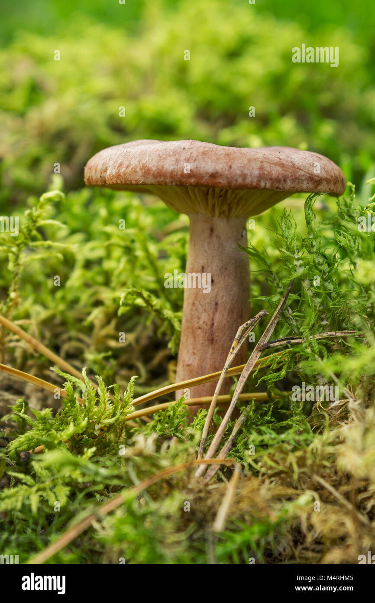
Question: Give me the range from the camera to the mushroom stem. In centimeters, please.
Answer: 16.6

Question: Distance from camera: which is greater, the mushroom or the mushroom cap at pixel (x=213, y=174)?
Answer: mushroom

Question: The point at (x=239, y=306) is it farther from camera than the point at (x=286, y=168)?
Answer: yes

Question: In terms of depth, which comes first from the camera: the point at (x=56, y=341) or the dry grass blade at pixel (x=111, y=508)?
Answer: dry grass blade at pixel (x=111, y=508)

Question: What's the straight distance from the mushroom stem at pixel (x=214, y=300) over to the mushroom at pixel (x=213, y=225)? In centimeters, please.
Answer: 2.0

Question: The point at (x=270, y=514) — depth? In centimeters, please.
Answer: 12.5

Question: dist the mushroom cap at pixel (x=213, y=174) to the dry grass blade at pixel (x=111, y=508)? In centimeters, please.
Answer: 7.1

